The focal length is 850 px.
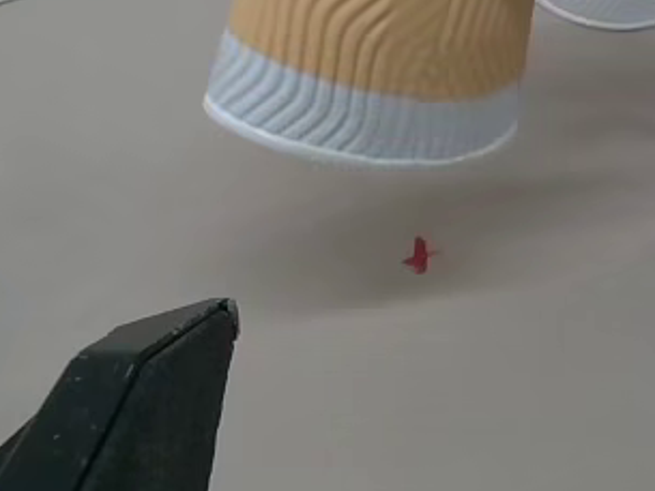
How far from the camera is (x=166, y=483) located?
0.262 feet

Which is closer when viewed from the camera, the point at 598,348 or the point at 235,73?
the point at 235,73

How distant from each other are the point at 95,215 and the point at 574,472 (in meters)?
0.165

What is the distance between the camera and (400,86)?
188 mm

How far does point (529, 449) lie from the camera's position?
0.691ft

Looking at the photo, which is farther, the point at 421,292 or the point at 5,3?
the point at 5,3

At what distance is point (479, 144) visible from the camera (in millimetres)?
205

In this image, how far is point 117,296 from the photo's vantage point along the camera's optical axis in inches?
9.89

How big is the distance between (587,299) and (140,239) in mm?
137

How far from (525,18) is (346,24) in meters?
0.046

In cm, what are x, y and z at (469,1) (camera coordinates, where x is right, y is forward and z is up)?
(3.1, 18.2, 5.3)

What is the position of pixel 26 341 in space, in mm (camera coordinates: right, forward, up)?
(-80, 240, -26)

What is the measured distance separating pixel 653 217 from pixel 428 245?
8.0cm

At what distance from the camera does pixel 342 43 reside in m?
0.183

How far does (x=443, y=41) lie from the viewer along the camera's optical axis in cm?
18.5

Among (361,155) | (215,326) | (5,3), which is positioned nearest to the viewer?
(215,326)

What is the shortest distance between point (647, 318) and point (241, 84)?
13.7 cm

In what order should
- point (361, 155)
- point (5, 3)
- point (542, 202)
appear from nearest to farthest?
1. point (361, 155)
2. point (542, 202)
3. point (5, 3)

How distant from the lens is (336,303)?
0.813 ft

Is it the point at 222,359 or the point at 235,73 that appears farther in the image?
the point at 235,73

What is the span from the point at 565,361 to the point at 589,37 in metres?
0.191

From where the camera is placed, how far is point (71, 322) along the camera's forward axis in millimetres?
245

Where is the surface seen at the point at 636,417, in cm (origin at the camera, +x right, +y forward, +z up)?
(8.3, 21.7, -4.6)
